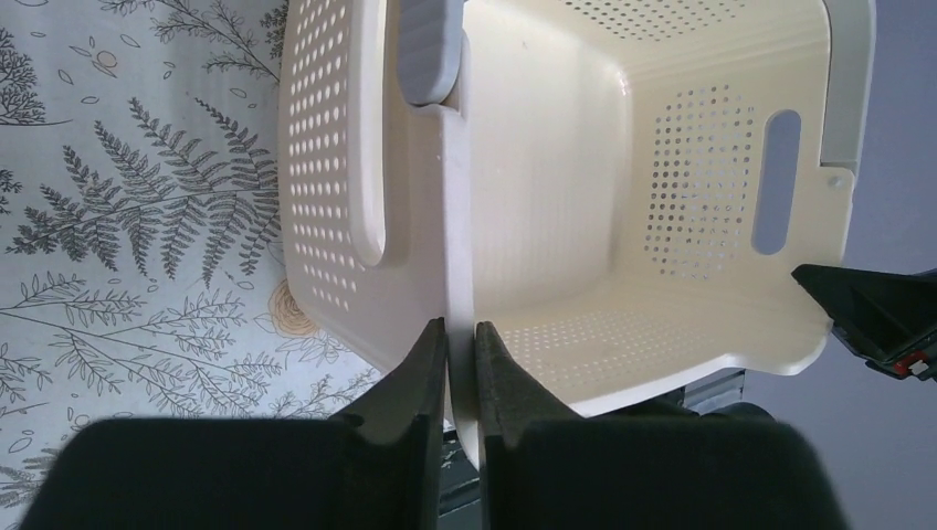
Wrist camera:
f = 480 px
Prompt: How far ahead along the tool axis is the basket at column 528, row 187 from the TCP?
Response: Along where the gripper points, the separation between its tips and the basket at column 528, row 187 is 209mm.

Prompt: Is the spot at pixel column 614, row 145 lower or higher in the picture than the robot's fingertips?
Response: The spot at pixel column 614, row 145 is higher in the picture.

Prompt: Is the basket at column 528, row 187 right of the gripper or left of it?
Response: In this image, the basket at column 528, row 187 sits on the gripper's right.

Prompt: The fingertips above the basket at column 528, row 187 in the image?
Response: No.

